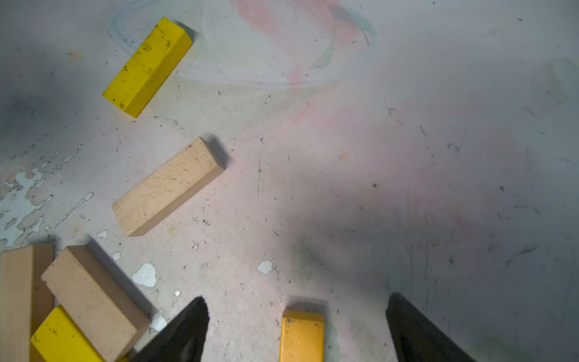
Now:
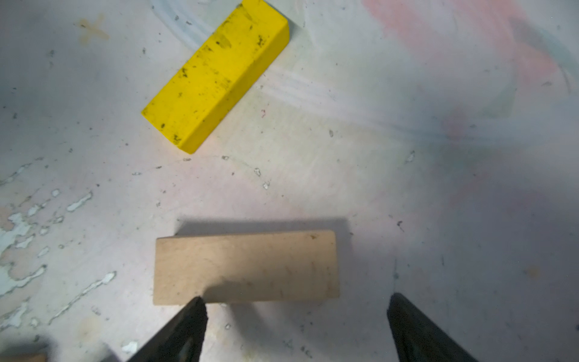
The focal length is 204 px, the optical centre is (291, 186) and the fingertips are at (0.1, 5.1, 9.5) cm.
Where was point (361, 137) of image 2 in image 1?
[237, 92]
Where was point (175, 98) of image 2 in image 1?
[121, 83]
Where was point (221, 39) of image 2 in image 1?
[146, 46]
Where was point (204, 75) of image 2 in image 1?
[136, 68]
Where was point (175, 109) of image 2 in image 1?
[120, 89]
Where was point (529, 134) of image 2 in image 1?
[342, 74]
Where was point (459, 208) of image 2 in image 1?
[298, 125]
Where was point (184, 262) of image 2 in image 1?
[132, 181]
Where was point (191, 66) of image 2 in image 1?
[129, 64]
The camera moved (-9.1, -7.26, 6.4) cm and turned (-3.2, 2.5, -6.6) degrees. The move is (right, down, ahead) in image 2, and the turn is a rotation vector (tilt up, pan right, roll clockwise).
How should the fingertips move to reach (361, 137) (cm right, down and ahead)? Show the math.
Same point in image 1: (237, 92)
Lens distortion: small
Corrected for the turn = (237, 92) rotated by (3.2, -2.5, 6.6) degrees = (238, 70)
Shift in x = 238 − 361 = -123 px
Pixels from centre = 238 − 291 = -53 px
Depth = (focal length × move right − pixels from centre × move ahead) / shift = (204 × (-9.1) − (-53) × 6.4) / (-123) = (-1856.4 − (-339.2)) / (-123) = -1517.2 / (-123) = 12.3 cm
Right of the camera ≈ 4.3 cm
Down from the camera ≈ -2.8 cm
Offset = (right, down, depth) − fingertips = (4.3, -2.8, 12.3) − (0.1, 5.1, 9.5) = (4.2, -7.9, 2.8) cm
Between the fingers? no
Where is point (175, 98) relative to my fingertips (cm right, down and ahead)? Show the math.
Same point in image 1: (121, 83)
Lens distortion: small
Corrected for the turn = (121, 83) rotated by (3.2, -2.5, 6.6) degrees = (114, 43)
Shift in x = 114 − 175 = -61 px
Pixels from centre = 114 − 291 = -177 px
Depth = (focal length × move right − pixels from centre × move ahead) / shift = (204 × (-9.1) − (-177) × 6.4) / (-61) = (-1856.4 − (-1132.8)) / (-61) = -723.6 / (-61) = 11.9 cm
Right of the camera ≈ -6.7 cm
Down from the camera ≈ -4.9 cm
Offset = (right, down, depth) − fingertips = (-6.7, -4.9, 11.9) − (0.1, 5.1, 9.5) = (-6.8, -10.0, 2.4) cm
Between the fingers? no
